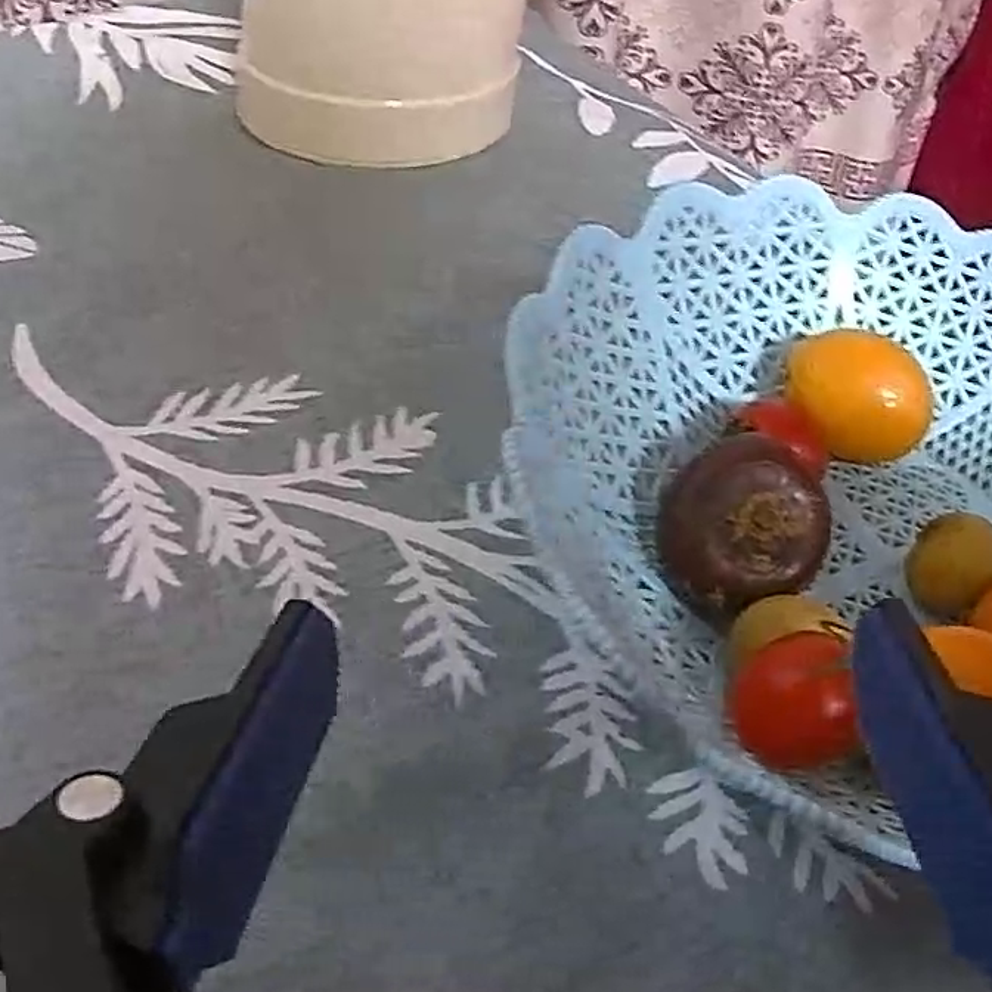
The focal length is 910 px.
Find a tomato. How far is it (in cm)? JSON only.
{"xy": [781, 419], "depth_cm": 23.1}
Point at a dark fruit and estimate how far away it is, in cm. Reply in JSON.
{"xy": [740, 533], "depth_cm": 20.3}
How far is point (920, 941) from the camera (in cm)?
15.4
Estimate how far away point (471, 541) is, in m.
0.22
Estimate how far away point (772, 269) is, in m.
0.28
